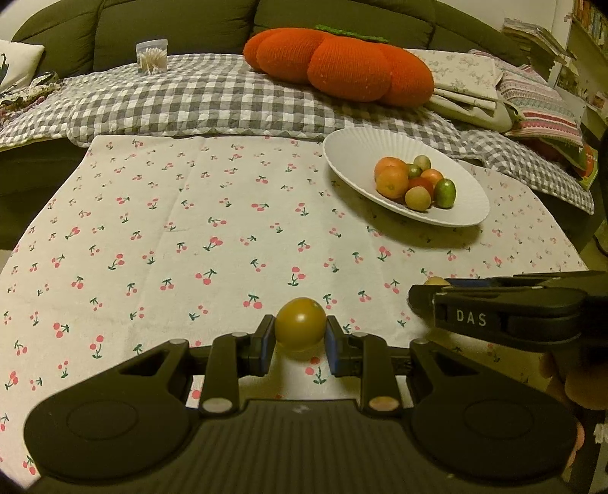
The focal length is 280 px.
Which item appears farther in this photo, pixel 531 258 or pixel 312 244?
pixel 531 258

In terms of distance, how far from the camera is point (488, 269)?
25.6cm

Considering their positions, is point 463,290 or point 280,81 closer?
point 463,290

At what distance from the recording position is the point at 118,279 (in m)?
0.193

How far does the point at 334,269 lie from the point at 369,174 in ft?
0.528

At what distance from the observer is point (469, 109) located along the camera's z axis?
20.58 inches

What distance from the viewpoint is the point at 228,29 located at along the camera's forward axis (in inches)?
25.28

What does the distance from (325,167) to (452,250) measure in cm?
18.3

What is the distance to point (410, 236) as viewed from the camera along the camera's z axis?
10.82 inches

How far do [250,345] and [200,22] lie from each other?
948 millimetres

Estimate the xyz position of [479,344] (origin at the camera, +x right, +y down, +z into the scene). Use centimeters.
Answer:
(14.8, 7.3, 19.3)

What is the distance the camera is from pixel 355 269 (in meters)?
0.233

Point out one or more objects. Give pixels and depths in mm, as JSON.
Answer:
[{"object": "orange pumpkin cushion", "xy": [342, 63], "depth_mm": 338}, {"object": "yellow-green tomato", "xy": [300, 328], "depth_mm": 139}, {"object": "checked blanket", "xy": [205, 99], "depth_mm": 357}, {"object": "cotton-swab box", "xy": [152, 56], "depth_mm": 420}]

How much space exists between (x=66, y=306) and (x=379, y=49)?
53.9cm

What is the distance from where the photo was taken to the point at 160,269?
20.7cm

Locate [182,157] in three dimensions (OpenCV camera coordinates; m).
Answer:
(-0.151, -0.126, 0.328)

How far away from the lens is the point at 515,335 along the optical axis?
0.333 ft

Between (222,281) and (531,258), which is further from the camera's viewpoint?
(531,258)
